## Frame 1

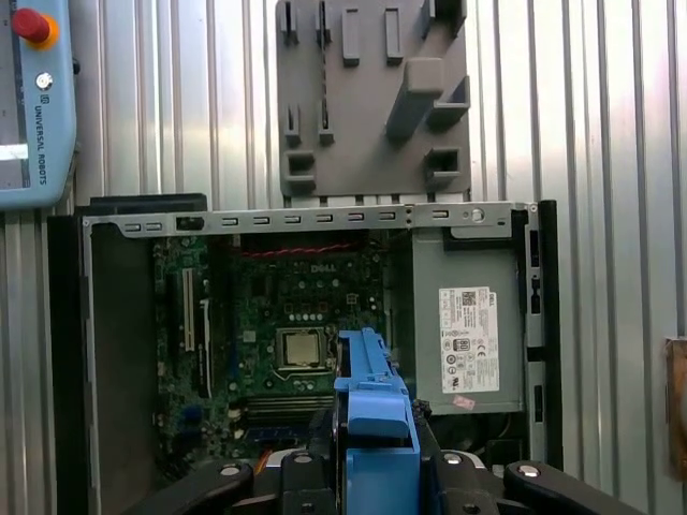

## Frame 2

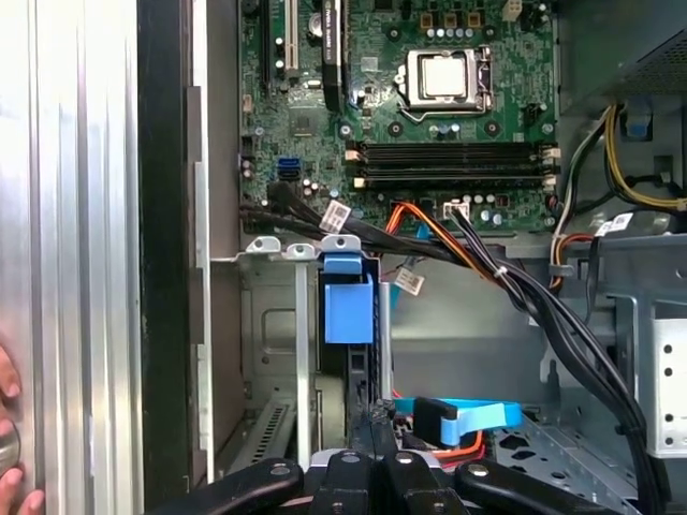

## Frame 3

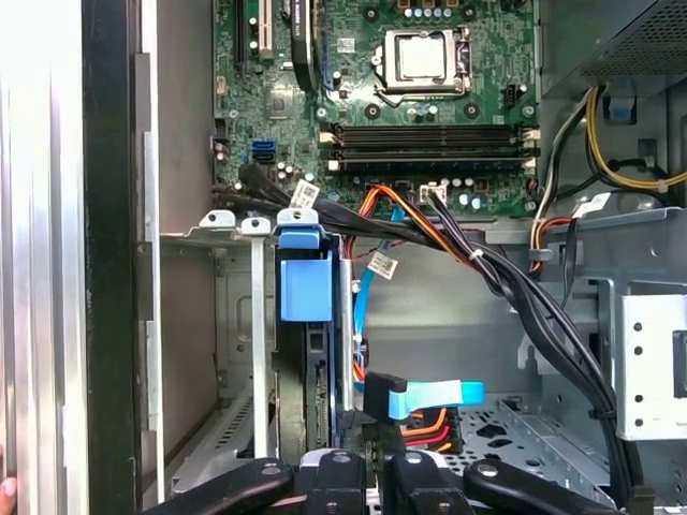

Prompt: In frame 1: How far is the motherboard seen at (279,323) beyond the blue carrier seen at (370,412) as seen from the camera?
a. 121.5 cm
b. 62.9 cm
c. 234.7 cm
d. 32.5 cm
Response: d

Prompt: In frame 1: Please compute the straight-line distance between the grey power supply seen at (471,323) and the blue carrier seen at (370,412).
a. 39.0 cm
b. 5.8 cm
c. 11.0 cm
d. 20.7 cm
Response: d

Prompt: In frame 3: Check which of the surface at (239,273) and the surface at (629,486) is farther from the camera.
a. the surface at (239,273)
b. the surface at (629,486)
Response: a

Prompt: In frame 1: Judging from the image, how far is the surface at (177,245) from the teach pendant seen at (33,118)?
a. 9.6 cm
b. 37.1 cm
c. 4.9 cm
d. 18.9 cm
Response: d

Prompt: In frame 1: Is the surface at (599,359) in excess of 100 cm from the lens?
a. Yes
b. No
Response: b

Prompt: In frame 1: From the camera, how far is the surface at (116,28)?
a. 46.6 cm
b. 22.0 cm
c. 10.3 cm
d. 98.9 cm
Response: a

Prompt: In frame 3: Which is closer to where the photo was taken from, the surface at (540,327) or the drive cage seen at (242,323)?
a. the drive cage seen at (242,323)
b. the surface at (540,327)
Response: b

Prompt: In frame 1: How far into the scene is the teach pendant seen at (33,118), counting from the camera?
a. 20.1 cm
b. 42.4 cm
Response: b

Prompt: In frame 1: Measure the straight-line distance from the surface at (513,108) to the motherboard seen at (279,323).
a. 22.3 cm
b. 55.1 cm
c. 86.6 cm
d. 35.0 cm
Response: d

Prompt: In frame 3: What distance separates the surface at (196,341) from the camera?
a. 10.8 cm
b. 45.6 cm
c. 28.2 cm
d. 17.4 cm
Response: c

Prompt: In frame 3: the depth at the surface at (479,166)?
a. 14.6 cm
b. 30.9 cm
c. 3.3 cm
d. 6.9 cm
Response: b

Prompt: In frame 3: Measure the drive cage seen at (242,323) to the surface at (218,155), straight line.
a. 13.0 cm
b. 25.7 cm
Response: a

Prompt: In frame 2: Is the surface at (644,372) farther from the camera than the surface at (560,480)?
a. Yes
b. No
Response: b

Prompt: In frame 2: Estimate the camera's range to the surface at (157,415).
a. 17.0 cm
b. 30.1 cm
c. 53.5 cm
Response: a

